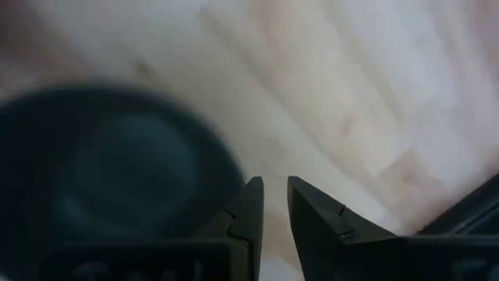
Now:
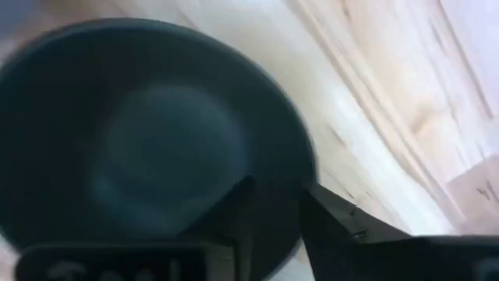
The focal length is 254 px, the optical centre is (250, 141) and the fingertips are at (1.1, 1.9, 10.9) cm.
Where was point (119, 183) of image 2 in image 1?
[84, 204]
